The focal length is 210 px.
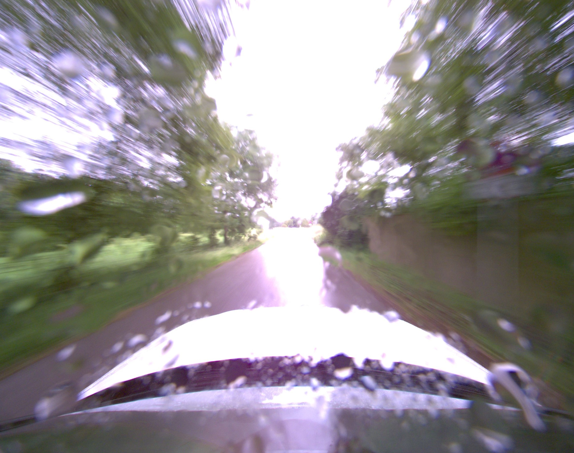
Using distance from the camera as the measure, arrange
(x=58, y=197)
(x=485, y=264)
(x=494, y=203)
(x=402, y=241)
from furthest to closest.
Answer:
(x=402, y=241) → (x=58, y=197) → (x=494, y=203) → (x=485, y=264)

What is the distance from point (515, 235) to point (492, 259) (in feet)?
2.04

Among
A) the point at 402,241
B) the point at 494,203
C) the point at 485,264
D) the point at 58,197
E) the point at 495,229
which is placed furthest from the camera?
the point at 402,241

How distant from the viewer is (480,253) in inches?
170

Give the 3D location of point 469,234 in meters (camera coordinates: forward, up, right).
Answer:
(4.60, -0.19, 3.81)

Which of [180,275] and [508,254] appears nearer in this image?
[508,254]

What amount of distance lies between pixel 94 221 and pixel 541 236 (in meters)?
10.2

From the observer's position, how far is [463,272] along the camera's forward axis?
4.79 m

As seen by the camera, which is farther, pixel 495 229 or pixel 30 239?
pixel 30 239

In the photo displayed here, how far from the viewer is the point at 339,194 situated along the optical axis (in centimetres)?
1395

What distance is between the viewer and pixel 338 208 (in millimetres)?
14428

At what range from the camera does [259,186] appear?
59.8 ft

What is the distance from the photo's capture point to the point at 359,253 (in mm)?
10952

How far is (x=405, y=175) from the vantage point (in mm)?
8815

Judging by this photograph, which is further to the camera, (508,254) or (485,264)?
(485,264)

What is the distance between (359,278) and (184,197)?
812 centimetres

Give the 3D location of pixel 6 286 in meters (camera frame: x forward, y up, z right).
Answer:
(6.28, -1.77, -8.32)

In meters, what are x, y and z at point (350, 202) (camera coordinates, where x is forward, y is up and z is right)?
(13.62, 1.44, 3.76)

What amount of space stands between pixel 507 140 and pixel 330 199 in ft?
32.2

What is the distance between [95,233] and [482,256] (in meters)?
9.70

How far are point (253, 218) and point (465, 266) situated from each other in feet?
60.3

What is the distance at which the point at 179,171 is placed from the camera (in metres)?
8.22

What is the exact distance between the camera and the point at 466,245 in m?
4.72
